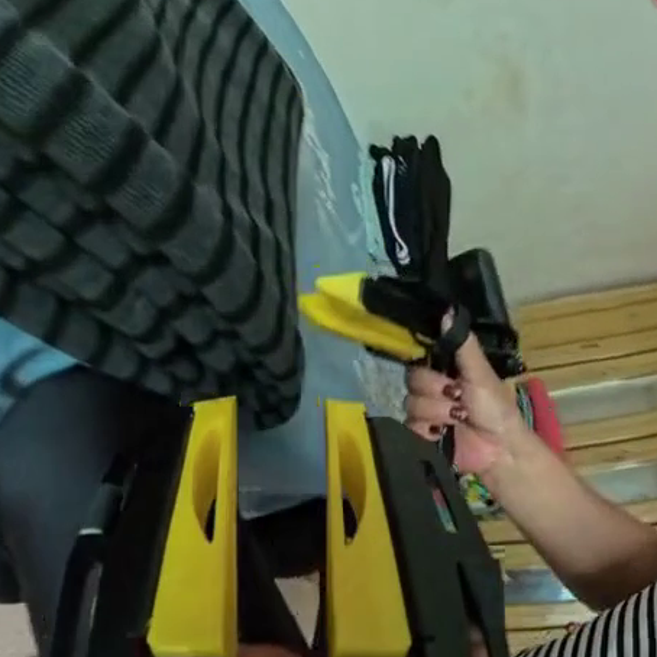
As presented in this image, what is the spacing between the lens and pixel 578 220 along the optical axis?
155.6 centimetres

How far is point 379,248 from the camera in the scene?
0.962 meters

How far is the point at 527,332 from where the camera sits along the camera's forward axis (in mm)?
1956

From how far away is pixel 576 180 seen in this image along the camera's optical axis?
1.371 m

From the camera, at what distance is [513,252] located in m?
1.758

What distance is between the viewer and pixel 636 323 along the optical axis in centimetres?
180.3

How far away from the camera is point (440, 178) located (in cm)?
112.4

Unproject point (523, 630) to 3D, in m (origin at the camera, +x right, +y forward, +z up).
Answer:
(0.875, 1.292, -1.198)

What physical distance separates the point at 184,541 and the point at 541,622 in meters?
1.940

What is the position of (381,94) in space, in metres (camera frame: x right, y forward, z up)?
(0.169, 1.141, 0.705)

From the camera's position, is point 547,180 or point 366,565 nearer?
point 366,565

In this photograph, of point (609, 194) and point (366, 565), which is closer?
point (366, 565)

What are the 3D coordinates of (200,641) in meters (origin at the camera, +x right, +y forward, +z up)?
(-0.020, 0.051, -0.050)

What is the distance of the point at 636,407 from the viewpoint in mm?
1691

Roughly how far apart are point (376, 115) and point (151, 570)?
4.467 ft

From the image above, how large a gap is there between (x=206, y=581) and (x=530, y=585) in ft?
6.384

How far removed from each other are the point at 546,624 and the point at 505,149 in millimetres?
1844

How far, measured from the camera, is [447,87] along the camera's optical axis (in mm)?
1113

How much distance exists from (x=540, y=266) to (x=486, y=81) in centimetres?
101.5

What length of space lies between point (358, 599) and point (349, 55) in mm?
1264
